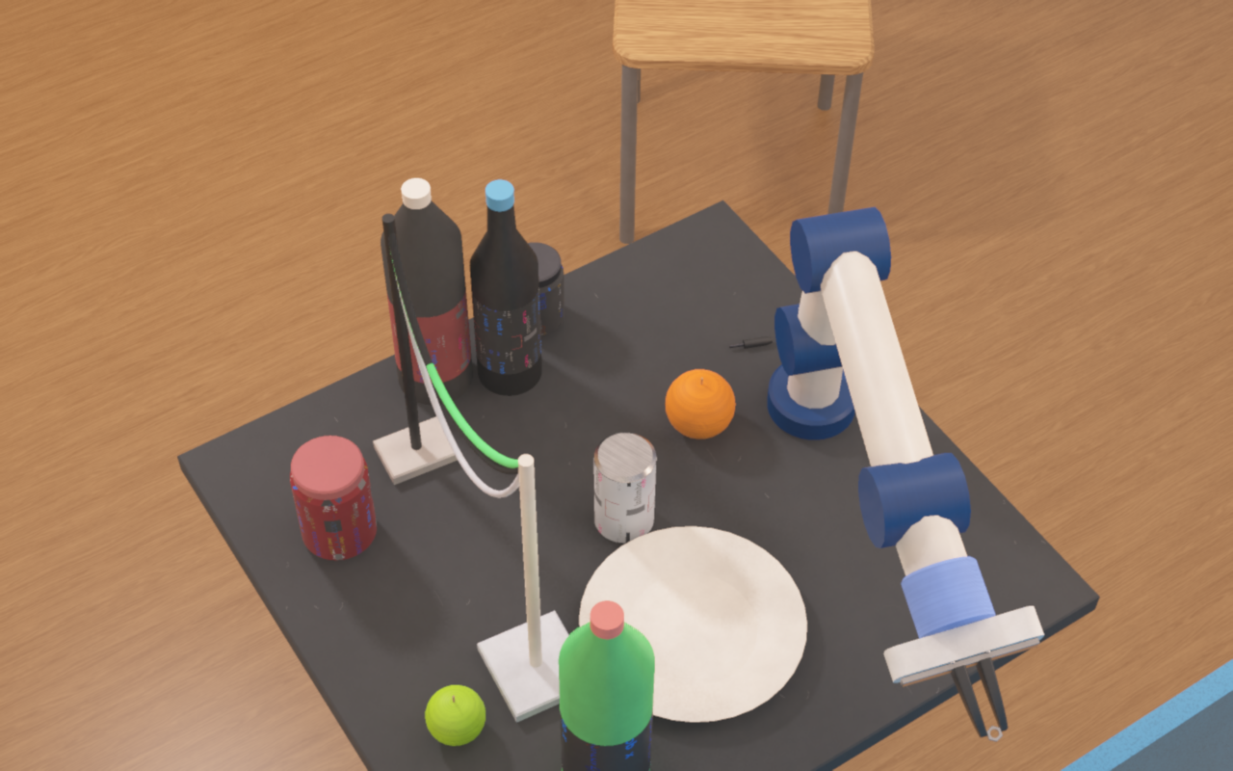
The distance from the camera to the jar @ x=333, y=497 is 2.0m.
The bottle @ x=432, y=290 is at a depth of 2.0m.
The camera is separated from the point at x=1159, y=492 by 3.1m.
